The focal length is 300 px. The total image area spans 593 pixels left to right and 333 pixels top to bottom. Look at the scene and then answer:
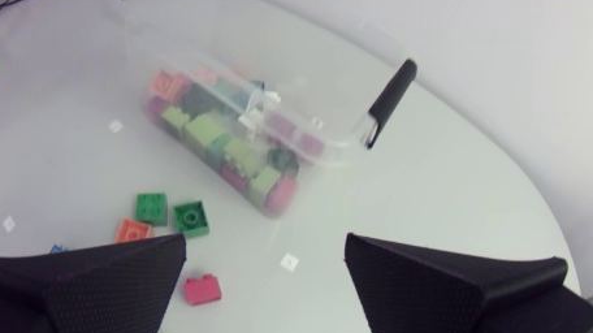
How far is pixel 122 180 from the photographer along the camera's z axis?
0.304 m

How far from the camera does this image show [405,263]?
74 mm

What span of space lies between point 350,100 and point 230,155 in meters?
0.158

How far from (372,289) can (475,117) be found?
0.603m

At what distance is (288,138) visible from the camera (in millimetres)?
179

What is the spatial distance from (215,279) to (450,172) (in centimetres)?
39.4

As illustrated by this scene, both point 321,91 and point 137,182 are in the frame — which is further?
point 321,91

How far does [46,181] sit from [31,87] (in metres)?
0.211

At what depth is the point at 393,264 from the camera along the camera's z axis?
80 millimetres

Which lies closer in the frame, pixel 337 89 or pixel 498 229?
pixel 337 89

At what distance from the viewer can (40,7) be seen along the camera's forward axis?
46.5 cm

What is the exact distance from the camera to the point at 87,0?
502 mm

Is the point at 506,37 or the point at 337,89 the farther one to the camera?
the point at 506,37

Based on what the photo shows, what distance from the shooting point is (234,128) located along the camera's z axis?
237mm

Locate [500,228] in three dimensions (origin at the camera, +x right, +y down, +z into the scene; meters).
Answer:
(0.349, 0.104, 0.409)

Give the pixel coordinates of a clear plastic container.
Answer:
(323, 142)

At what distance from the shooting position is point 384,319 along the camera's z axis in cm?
8.2

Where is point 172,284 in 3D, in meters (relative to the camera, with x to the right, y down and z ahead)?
(-0.043, 0.042, 0.091)
